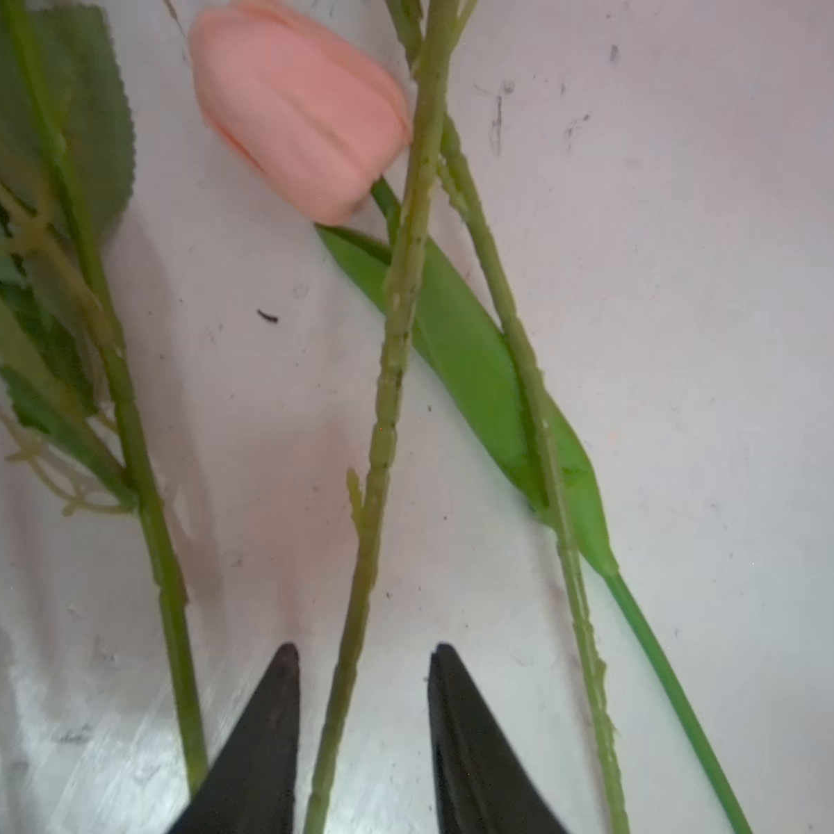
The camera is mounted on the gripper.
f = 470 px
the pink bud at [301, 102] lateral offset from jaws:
1.1cm to the left
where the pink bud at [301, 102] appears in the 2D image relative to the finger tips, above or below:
above
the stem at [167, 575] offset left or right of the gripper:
4.3cm to the left
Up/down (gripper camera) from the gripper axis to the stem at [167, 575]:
up
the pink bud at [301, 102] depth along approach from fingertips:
4.7cm
